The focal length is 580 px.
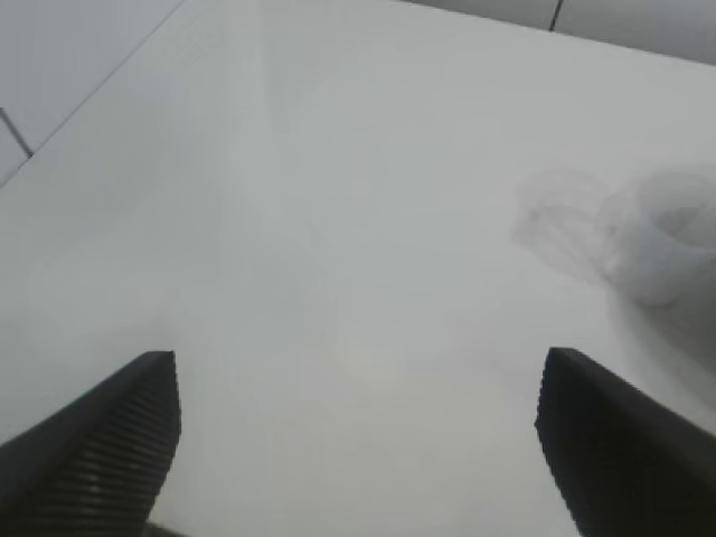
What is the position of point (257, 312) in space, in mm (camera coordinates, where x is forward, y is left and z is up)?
(413, 76, -42)

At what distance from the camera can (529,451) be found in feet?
1.196

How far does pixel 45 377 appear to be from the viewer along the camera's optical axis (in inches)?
14.90

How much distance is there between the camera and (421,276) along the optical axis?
1.431ft

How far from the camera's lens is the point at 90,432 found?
0.287 feet

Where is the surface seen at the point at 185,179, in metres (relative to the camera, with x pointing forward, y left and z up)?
(0.482, 0.150, 0.062)

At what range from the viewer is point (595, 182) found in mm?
501

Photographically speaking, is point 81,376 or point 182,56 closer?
point 81,376

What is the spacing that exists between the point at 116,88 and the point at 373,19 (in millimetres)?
273

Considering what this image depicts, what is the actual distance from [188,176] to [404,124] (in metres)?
0.198

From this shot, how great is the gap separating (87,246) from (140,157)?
97mm

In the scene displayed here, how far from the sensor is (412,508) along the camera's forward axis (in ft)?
1.120

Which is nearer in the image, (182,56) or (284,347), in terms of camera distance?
(284,347)

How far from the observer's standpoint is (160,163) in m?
0.491

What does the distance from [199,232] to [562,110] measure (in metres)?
0.356

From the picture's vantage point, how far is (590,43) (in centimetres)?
62.4

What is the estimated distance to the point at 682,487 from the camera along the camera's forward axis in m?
0.074

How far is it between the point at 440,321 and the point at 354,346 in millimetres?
65

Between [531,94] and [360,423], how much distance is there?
0.370m

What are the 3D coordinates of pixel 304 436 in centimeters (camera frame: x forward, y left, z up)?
(36.3, 3.8, -11.5)
